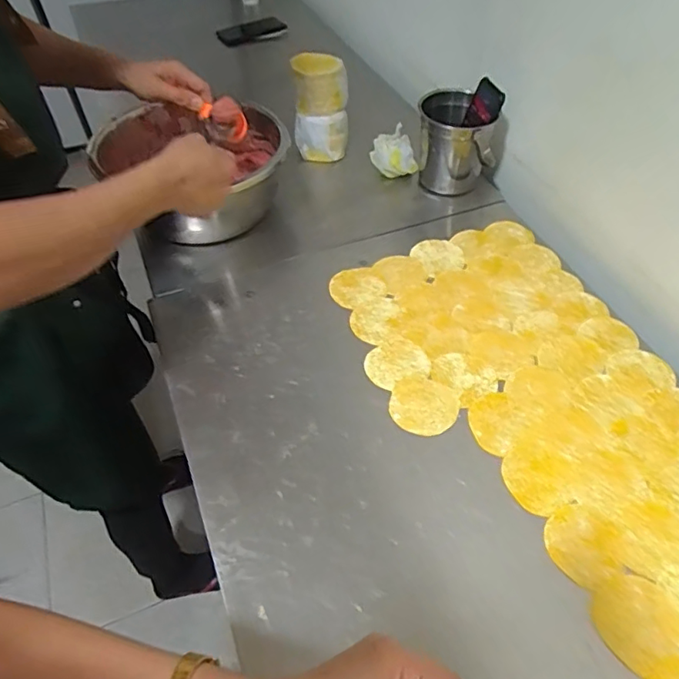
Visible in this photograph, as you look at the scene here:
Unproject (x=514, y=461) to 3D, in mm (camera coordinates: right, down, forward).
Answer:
(200, 139, 602)

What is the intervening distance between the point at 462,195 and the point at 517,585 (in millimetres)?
647

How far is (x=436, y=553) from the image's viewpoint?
1.790 ft

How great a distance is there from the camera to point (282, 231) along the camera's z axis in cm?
90.0

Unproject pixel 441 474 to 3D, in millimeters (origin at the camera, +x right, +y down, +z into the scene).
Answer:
(114, 151, 593)

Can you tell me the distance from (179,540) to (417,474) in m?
0.91

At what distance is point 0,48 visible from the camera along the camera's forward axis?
0.73m

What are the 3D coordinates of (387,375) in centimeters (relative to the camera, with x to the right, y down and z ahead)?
(6.3, 4.6, 68.8)

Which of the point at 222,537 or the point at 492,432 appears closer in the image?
the point at 222,537

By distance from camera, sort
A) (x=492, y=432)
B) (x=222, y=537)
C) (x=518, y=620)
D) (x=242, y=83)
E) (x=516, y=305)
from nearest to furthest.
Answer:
(x=518, y=620) < (x=222, y=537) < (x=492, y=432) < (x=516, y=305) < (x=242, y=83)

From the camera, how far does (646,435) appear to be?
0.62 metres

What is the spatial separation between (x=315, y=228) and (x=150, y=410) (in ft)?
2.76

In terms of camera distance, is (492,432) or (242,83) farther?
(242,83)

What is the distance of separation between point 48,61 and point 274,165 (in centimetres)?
33.2

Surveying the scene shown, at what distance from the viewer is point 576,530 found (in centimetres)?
55.0

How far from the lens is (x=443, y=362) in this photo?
696 millimetres

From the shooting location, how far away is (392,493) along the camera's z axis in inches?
22.93

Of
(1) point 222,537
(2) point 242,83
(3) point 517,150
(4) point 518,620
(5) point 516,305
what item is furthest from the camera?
(2) point 242,83

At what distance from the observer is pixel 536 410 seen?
645 millimetres

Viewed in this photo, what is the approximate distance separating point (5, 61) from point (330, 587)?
2.589 ft

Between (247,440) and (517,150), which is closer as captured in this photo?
(247,440)

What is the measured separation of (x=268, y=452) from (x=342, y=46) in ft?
3.66

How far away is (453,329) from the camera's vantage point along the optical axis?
73.2 cm
